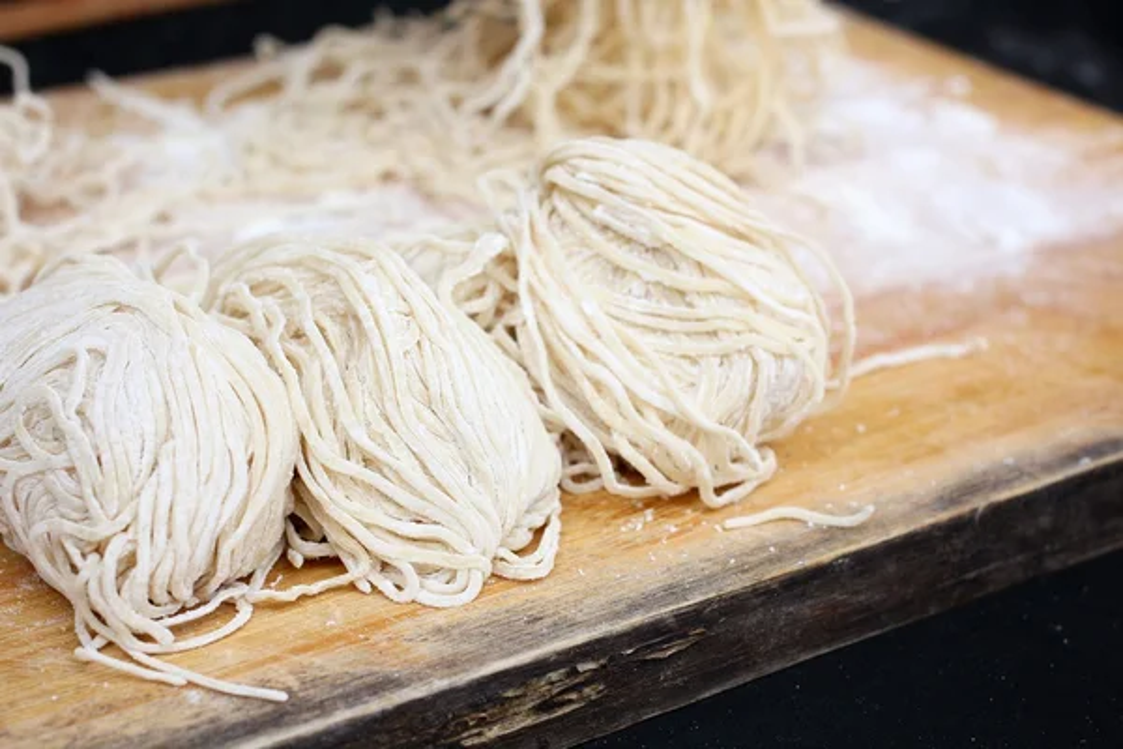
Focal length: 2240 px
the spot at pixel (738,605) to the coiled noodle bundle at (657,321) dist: 9.0 cm
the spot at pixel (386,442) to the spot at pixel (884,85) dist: 42.1 cm
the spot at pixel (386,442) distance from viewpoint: 63.8 cm
